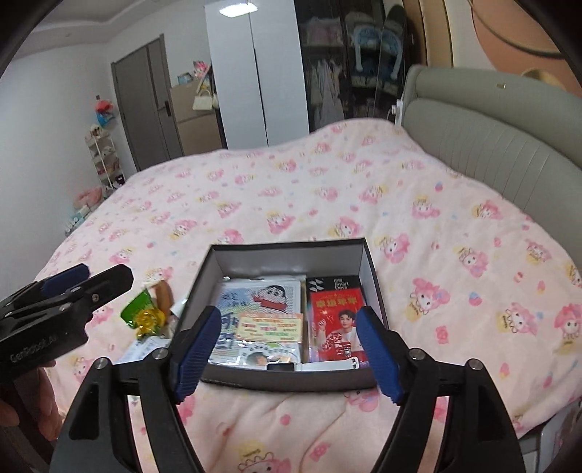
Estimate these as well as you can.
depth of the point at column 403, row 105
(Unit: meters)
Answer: That's 1.023 m.
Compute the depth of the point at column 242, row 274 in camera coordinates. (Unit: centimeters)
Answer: It's 46.8 cm away.
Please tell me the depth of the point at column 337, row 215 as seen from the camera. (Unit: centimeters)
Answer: Around 62.1 cm.
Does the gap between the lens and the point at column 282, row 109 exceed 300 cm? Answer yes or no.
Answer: No
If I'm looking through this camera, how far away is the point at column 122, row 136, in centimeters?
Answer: Somewhere near 211.4 cm.
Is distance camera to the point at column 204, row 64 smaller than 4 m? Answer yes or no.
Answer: Yes
